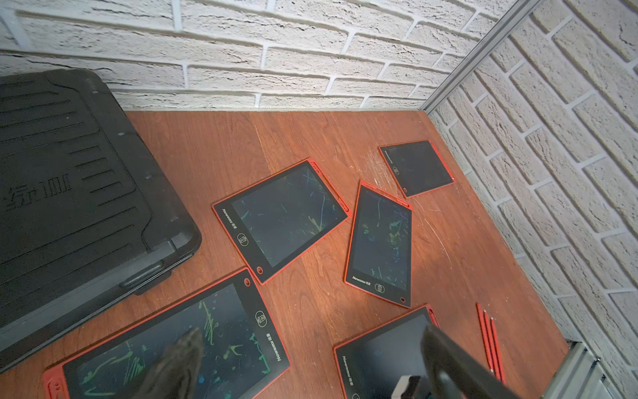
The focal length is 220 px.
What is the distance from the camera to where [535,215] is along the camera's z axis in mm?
570

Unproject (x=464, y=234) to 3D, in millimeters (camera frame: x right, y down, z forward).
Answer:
(373, 69, 557)

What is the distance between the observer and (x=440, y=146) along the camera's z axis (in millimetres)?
684

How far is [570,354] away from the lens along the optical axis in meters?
0.523

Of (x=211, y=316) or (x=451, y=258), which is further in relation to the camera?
(x=451, y=258)

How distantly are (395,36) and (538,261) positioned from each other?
0.639 meters

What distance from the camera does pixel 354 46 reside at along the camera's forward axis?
46.8 centimetres

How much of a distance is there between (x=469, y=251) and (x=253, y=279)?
1.668ft

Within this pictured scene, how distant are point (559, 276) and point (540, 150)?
0.297 m

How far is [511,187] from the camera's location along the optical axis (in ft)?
1.978

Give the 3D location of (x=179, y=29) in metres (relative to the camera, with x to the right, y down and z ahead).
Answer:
(-0.201, -0.245, 0.333)

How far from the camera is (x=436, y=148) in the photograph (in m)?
0.676

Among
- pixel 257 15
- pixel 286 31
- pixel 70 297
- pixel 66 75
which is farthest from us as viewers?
pixel 286 31

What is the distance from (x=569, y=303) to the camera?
1.795 ft

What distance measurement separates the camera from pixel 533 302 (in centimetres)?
55.2

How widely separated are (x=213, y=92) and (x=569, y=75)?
0.750 metres

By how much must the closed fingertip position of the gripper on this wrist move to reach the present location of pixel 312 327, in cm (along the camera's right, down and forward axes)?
(-0.3, 12.5, 24.6)

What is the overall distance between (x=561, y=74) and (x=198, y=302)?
2.699ft

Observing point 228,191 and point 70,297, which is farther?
point 228,191

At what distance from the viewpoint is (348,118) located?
0.577 meters

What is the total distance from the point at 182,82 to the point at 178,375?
1.489ft

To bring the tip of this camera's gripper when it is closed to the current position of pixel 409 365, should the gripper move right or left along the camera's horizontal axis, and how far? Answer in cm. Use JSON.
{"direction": "right", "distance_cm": 15.7}

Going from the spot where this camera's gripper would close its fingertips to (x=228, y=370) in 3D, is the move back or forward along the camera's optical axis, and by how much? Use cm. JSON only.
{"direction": "forward", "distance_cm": 18.8}

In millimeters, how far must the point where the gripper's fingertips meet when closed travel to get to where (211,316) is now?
262

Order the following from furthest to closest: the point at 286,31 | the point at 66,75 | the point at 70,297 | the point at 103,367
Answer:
the point at 286,31
the point at 66,75
the point at 103,367
the point at 70,297

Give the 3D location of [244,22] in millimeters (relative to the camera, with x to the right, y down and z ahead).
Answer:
(-113, -274, 358)

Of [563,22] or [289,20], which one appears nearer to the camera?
[289,20]
